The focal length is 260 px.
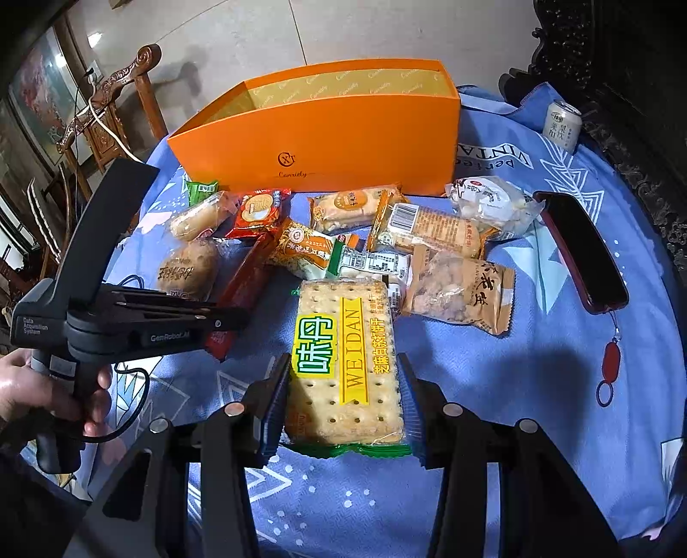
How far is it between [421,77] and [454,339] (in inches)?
14.97

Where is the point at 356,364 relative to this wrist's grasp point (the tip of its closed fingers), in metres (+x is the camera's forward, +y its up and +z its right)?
(-0.016, 0.005, 0.004)

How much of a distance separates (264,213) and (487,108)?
414mm

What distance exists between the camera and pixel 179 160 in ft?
0.867

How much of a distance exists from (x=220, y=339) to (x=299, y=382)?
0.113m

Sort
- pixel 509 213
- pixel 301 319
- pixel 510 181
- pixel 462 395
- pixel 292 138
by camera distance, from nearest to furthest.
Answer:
pixel 301 319 → pixel 462 395 → pixel 509 213 → pixel 292 138 → pixel 510 181

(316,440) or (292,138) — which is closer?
(316,440)

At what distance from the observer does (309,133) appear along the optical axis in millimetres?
221

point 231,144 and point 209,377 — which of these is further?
point 231,144

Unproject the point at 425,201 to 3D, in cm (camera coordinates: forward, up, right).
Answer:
(26.1, 9.7, 8.5)

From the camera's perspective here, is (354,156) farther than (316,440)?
Yes

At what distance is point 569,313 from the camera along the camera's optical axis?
0.171 metres

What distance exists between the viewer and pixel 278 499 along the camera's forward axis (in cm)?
13.8

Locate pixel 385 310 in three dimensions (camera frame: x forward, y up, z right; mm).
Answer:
(135, -9, 21)

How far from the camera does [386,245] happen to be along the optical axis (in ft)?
0.738

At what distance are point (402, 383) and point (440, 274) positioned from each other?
0.296ft

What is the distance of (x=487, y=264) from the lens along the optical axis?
16.6cm

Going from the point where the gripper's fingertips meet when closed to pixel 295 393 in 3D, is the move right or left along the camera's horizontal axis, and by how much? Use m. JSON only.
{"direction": "left", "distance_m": 0.022}

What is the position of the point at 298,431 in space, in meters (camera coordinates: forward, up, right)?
(0.094, -0.055, -0.019)

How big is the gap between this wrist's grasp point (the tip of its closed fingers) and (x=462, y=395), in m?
0.093

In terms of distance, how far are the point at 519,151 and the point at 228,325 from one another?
41.5 centimetres

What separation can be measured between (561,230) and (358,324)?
25.2 cm

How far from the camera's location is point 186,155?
0.256 metres

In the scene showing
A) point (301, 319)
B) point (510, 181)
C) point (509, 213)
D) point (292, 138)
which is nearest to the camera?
point (301, 319)

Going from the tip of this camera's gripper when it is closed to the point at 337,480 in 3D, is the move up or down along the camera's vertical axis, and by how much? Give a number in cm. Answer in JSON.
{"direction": "down", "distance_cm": 8.9}

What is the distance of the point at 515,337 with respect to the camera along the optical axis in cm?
17.1

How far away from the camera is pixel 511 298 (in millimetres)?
164
